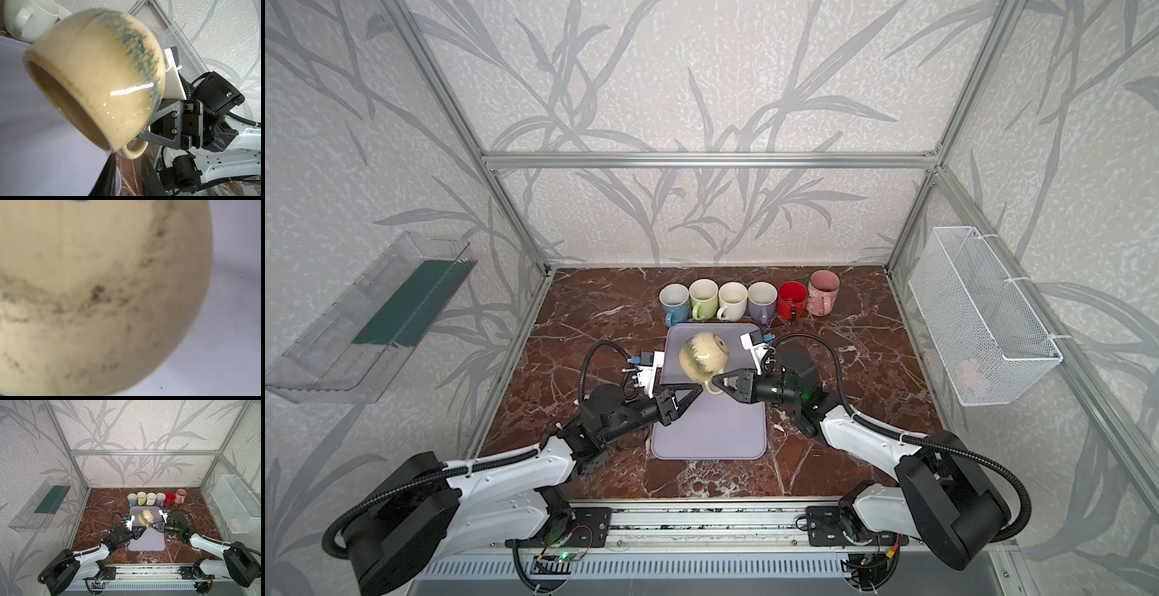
Is it the mug at (53, 250) or the surface at (248, 321) that's closer to the camera? Answer in a sentence.

The mug at (53, 250) and the surface at (248, 321) differ in depth, and the closer of them is the mug at (53, 250).

Estimate the true distance between the surface at (208, 387) and the mug at (53, 250). Answer in a sentence.

The surface at (208, 387) and the mug at (53, 250) sit about 222 millimeters from each other.

What's the camera's distance to the surface at (248, 378)? Answer in a sentence.

The camera sees the surface at (248, 378) at a depth of 229 millimeters.

depth from camera for the surface at (230, 375)
Answer in a sentence.

The surface at (230, 375) has a depth from the camera of 237 millimeters.

how far is it the surface at (248, 321) to the surface at (39, 204)
Answer in a sentence.

From the surface at (248, 321) to the surface at (39, 204) it is 220 millimeters.

I'd like the distance from the camera to the surface at (39, 204). Answer in a sentence.

Relative to the camera, the surface at (39, 204) sits at a depth of 48 millimeters.

Estimate the camera's range to the surface at (14, 285). Answer in a sentence.

The surface at (14, 285) has a depth from the camera of 47 millimeters.

How far is the surface at (208, 387) from where the picture was taken? Answer in a sentence.

In camera coordinates, the surface at (208, 387) has a depth of 245 millimeters.

